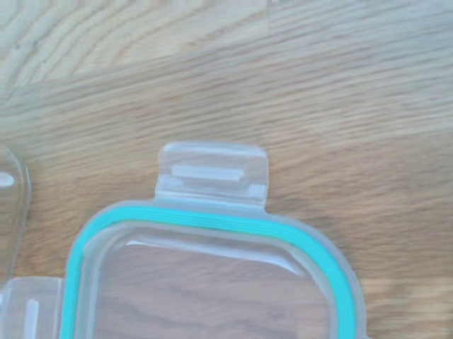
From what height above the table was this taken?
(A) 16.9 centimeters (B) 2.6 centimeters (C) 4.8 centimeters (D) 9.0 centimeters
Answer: A
